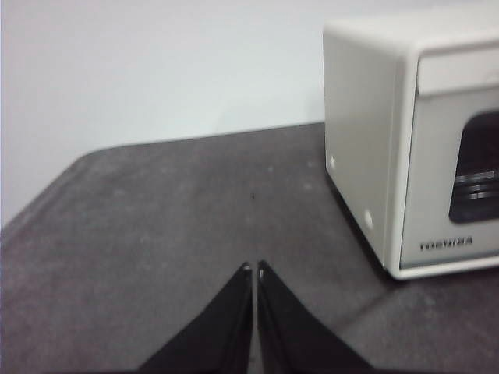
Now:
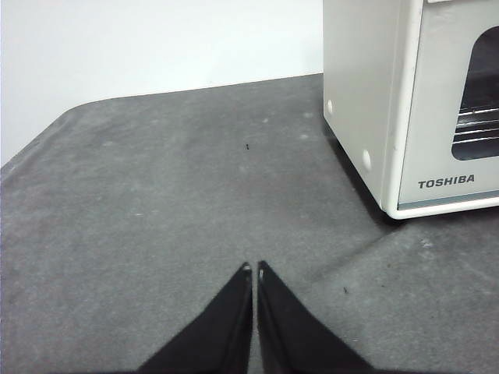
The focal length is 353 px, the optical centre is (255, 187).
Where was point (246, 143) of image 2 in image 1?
[252, 193]
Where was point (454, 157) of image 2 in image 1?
[452, 220]
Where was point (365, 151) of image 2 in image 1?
[366, 211]
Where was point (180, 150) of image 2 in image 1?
[188, 200]
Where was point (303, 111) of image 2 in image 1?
[306, 161]
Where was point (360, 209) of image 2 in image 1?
[364, 264]
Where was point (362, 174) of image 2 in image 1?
[364, 231]
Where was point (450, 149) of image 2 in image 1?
[447, 214]
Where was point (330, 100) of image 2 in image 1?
[332, 156]
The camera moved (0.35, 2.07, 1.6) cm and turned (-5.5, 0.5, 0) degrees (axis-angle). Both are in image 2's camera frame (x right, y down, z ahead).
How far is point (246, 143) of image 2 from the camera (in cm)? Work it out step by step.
In image 1: (252, 193)
Lens distortion: small
Corrected for the turn = (252, 193) rotated by (5.5, -0.5, 0) degrees = (249, 159)
Parallax in y = 159 - 143 = 16 px
Pixels from centre = 159 - 187 = -28 px
Depth = (focal length * move down - pixels from centre * move ahead) / parallax = (353 * 2.07 - (-28) * 1.6) / 16 = (730.71 - (-44.8)) / 16 = 775.51 / 16 = 48.5 cm
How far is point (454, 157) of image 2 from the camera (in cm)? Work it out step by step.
In image 1: (452, 220)
Lens distortion: small
Corrected for the turn = (452, 220) rotated by (5.5, -0.5, 0) degrees = (447, 186)
Parallax in y = 186 - 157 = 29 px
Pixels from centre = 186 - 187 = -1 px
Depth = (focal length * move down - pixels from centre * move ahead) / parallax = (353 * 2.07 - (-1) * 1.6) / 29 = (730.71 - (-1.6)) / 29 = 732.31 / 29 = 25.3 cm
